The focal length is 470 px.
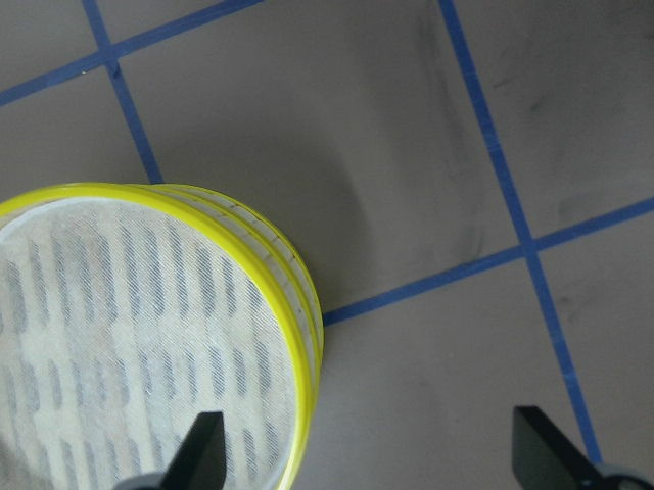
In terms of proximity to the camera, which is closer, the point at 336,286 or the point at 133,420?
the point at 133,420

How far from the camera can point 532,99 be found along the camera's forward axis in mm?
337

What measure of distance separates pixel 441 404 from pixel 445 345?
0.154 feet

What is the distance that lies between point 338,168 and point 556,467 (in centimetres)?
25.8

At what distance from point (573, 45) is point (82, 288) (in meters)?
0.360

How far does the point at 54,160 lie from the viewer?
34.9cm

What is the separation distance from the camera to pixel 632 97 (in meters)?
0.335

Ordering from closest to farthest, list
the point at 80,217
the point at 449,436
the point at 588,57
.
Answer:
the point at 80,217 → the point at 588,57 → the point at 449,436

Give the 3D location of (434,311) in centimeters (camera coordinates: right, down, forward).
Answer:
(7.6, 5.3, 35.5)

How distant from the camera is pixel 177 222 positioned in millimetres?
262

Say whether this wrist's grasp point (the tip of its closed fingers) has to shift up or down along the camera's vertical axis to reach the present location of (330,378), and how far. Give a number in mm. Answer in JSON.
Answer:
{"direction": "down", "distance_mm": 45}

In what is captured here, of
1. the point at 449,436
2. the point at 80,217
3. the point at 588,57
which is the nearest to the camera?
the point at 80,217

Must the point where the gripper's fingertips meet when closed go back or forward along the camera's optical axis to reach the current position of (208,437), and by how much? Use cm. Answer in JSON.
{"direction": "back", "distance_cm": 3.2}

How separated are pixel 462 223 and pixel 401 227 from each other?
4.5 centimetres

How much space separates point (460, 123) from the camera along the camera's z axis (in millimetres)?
340

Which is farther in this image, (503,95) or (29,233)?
(503,95)

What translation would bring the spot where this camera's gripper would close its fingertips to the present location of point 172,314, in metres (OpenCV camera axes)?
(-0.103, -0.018, 0.110)

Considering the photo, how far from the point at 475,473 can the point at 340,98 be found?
305 millimetres

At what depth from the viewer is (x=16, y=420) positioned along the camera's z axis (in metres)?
0.282

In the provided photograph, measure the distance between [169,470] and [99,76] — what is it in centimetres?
31.6

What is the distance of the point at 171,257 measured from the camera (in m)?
0.265

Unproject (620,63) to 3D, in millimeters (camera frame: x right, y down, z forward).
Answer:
(204, -127, 333)

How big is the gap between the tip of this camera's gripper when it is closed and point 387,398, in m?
0.215

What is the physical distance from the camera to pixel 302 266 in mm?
339

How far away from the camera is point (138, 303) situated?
0.884 feet

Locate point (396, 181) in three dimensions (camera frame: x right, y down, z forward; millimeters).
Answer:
(47, -44, 345)

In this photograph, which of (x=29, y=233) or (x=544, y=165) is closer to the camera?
(x=29, y=233)
